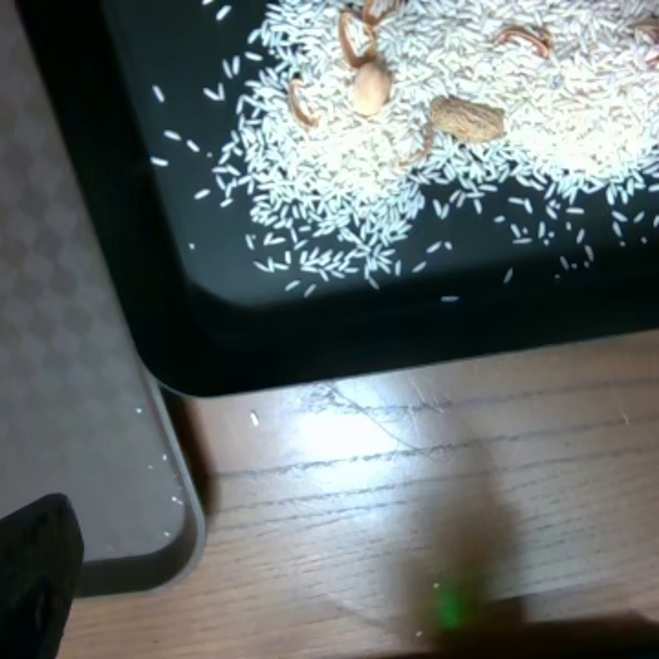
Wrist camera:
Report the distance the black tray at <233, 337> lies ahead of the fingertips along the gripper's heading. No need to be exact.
The black tray at <233, 337>: 16 cm.

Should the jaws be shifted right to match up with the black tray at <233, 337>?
no

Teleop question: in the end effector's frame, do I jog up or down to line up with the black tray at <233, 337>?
It's down.

